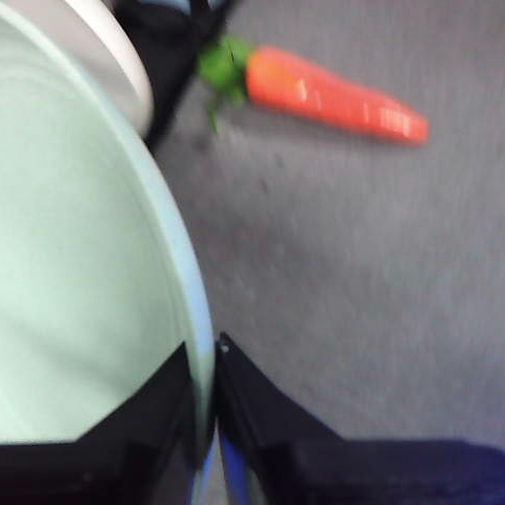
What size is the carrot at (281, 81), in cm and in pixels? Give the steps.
True span ≈ 18.9 cm
Endpoints: (199, 60), (424, 118)
Span in the image = sqrt((424 - 199)^2 + (118 - 60)^2) = 232 px
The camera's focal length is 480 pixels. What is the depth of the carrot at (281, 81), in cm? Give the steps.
Depth = focal length * true span / span in the image = 480 * 18.9 / 232 = 39.1 cm
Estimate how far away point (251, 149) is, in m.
0.392
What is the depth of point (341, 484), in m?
0.052
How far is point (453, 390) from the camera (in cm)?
29.3
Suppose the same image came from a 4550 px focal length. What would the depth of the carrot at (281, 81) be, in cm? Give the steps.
Depth = focal length * true span / span in the image = 4550 * 18.9 / 232 = 370.7 cm
